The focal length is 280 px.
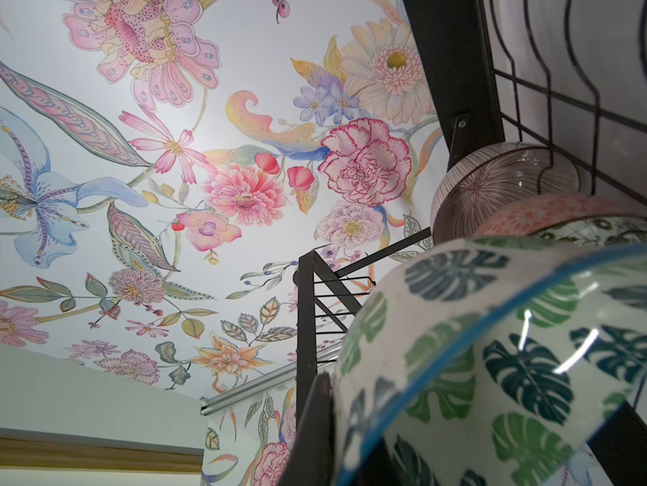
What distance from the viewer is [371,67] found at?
326 mm

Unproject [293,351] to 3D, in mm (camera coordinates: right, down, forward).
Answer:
(-82, 275, 790)

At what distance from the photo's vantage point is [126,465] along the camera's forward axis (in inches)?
62.64

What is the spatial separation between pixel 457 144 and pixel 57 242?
1.870ft

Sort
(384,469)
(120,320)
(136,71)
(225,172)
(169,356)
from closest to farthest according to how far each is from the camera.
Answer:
(384,469), (136,71), (225,172), (120,320), (169,356)

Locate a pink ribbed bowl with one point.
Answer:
(487, 186)

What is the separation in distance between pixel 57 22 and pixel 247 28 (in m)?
0.176

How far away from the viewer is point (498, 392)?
119 millimetres

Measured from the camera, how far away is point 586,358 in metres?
0.105

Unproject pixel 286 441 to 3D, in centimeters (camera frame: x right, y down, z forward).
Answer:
(-9.5, 48.0, 75.9)

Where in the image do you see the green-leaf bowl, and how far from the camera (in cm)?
(509,360), 11.7 cm

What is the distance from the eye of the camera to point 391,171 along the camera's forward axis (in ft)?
1.412

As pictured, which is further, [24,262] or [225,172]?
[24,262]

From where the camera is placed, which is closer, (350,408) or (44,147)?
(350,408)

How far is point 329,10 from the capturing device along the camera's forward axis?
0.285m

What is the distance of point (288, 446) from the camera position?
749 millimetres

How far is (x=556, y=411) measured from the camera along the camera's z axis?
11.3cm

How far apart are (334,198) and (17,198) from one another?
16.91 inches

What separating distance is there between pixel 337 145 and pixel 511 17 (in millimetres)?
249
